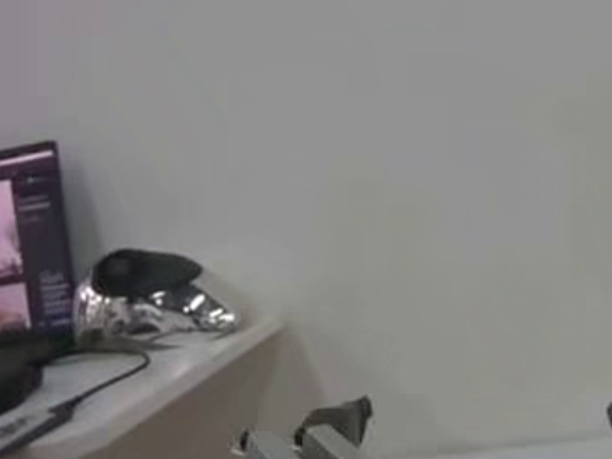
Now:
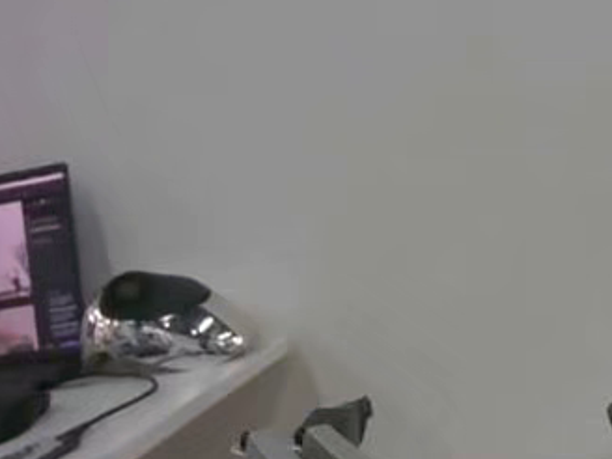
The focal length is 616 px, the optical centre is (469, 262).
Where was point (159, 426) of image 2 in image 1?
[151, 399]
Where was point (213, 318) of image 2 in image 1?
[205, 295]
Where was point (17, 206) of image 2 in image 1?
[6, 184]
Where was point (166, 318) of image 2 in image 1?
[158, 295]
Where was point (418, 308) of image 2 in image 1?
[409, 285]
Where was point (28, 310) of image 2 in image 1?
[20, 288]
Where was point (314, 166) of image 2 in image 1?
[304, 144]
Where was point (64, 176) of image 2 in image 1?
[53, 154]
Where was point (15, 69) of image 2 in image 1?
[1, 46]
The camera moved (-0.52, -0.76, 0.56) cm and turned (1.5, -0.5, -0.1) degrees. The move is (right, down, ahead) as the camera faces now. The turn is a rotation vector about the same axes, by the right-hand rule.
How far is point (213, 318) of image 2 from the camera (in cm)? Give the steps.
In image 1: (205, 295)
Lens distortion: small
Corrected for the turn = (205, 295) rotated by (-1.5, 0.5, 0.1) degrees = (211, 311)
Shift in y = 311 - 318 = -7 px, too small to triangulate
Estimated depth ≈ 68.5 cm
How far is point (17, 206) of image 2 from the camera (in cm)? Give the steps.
In image 1: (6, 184)
Lens distortion: too large to triangulate
Estimated depth ≈ 72.6 cm
